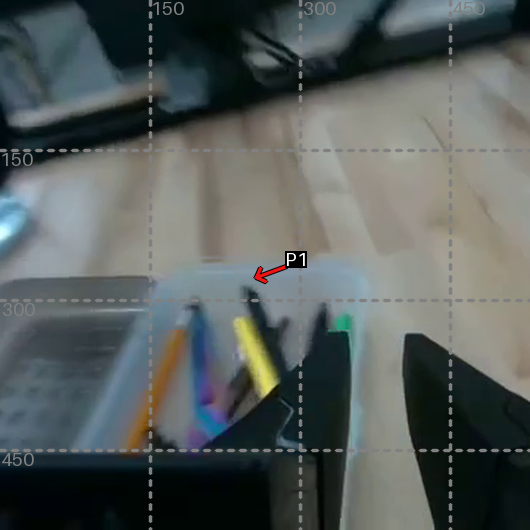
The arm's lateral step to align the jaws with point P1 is seven centimetres left.
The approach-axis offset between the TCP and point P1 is twenty-four centimetres.
